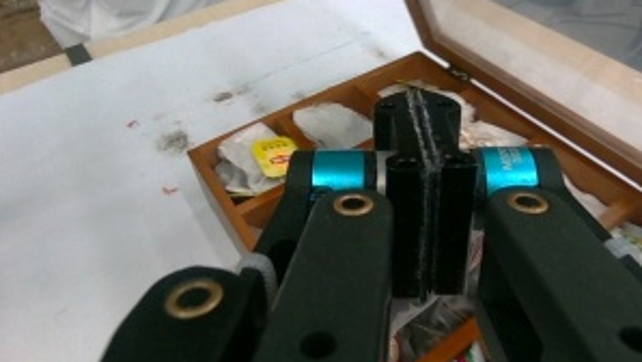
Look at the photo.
Input: Pixel (533, 106) is how far from the camera? Give it in meters.
Output: 0.29
Input: Need the farther of pixel (449, 279) and pixel (212, 235) from the camera.
Output: pixel (212, 235)
Input: Locate the lid and estimate the distance from the camera (meters).
Output: (610, 39), 0.19 m
